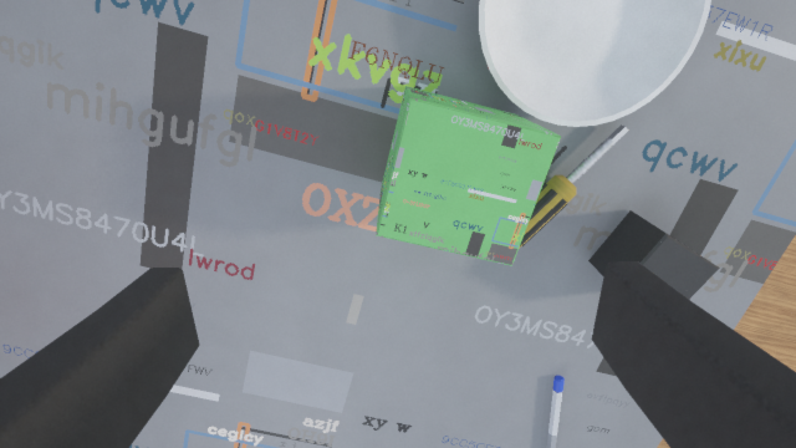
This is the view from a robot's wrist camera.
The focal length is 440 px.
Query: how about the bowl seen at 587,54, up or down from the gripper axis in the gripper cam?
A) up
B) down
Result: A
Query: Sideways and up-down adjustment to point the claw at the pencil?
A) left 12.2cm, then down 19.8cm
B) right 12.2cm, then up 19.8cm
C) left 12.2cm, then up 19.8cm
D) right 12.2cm, then down 19.8cm
Result: D
Query: Question for the scene: gripper goes 6.8cm ahead in its facing direction — is the screwdriver still beyond it?
A) Yes
B) No
Result: A
Query: Looking down from my wrist, is the bowl off to my left?
A) Yes
B) No
Result: B
Query: In the wrist camera image, what side-to-side and up-down translation aligns the tool tip with the box seen at 463,177?
A) right 3.1cm, then up 0.5cm
B) left 3.1cm, then up 0.5cm
Result: A
Query: In this wrist-cam shot, should you move up or down to point straight at the spot at 522,381?
A) down
B) up
Result: A
Query: Which way, and how far, should the hand shift sideways to be centered on the screwdriver?
A) left 10.0cm
B) right 10.0cm
Result: B
Query: how far ahead of the gripper tips is the cube seen at 654,254 along its axis
A) 12.6cm
B) 2.7cm
C) 1.3cm
D) 5.8cm
Result: A
